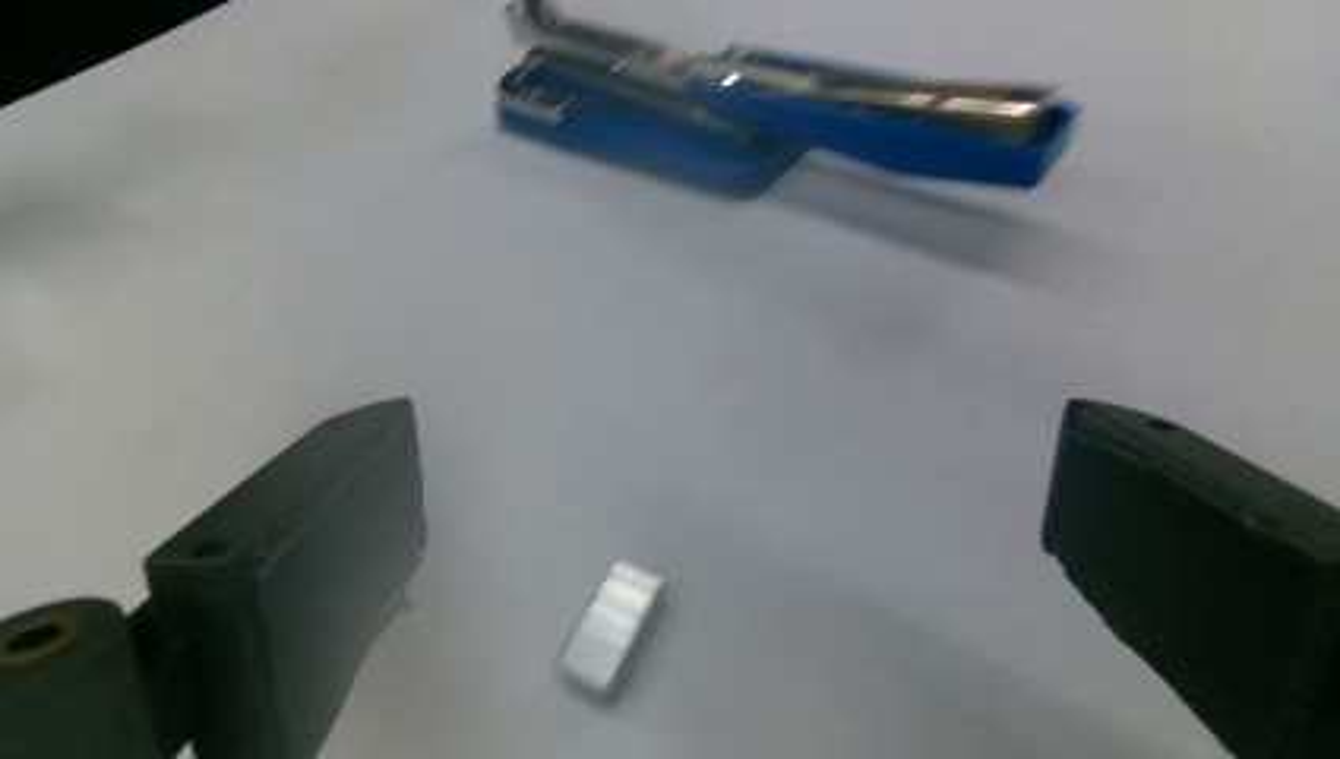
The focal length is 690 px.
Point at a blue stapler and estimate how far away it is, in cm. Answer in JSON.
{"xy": [706, 118], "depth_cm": 22.8}
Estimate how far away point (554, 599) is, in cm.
15.2
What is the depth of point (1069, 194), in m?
0.201
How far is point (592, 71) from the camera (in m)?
0.253
